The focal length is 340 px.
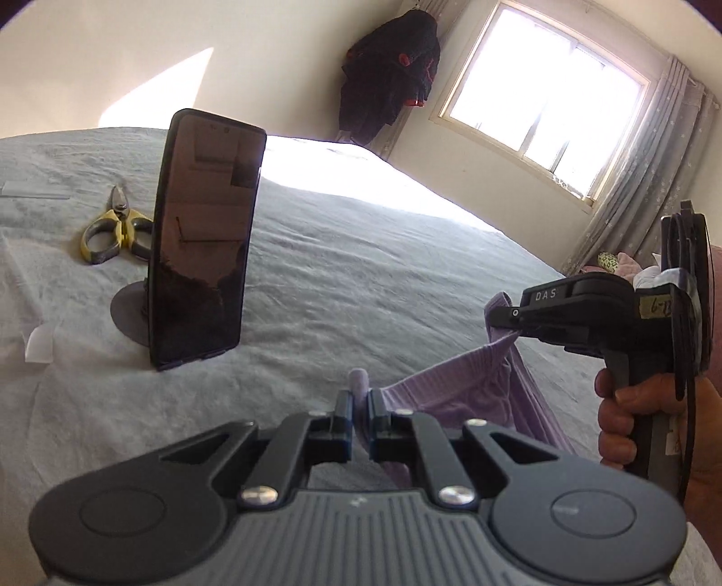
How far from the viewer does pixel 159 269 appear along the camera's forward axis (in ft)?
0.58

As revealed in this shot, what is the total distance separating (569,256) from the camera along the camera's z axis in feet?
6.86

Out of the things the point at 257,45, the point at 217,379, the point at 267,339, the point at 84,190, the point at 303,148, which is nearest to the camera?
the point at 217,379

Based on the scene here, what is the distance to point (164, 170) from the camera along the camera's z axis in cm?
15.8

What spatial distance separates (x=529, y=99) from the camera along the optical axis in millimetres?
1994

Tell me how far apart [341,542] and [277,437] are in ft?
0.14

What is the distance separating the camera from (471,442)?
8.3cm

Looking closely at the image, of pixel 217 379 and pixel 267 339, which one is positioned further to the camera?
pixel 267 339

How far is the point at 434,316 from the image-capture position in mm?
421

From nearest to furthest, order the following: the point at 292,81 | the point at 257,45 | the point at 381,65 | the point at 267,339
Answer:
the point at 267,339
the point at 257,45
the point at 292,81
the point at 381,65

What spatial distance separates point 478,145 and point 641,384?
2.58 metres

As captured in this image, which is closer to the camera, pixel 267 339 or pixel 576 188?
pixel 267 339

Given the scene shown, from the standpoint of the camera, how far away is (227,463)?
7.0 cm

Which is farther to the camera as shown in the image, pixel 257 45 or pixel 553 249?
pixel 553 249

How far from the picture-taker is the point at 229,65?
1202 millimetres

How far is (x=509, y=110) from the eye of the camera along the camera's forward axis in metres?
2.10

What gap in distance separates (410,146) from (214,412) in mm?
2679

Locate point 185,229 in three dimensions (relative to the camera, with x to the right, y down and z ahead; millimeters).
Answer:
(-106, -54, 183)

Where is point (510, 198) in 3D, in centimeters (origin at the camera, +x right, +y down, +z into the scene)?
(114.7, -90.8, 226.1)

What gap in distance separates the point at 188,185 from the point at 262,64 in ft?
5.85

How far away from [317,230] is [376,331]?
22.3 cm

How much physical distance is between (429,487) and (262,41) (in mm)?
1941

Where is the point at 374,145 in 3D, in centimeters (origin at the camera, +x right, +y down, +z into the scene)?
(12.4, -132.8, 236.6)
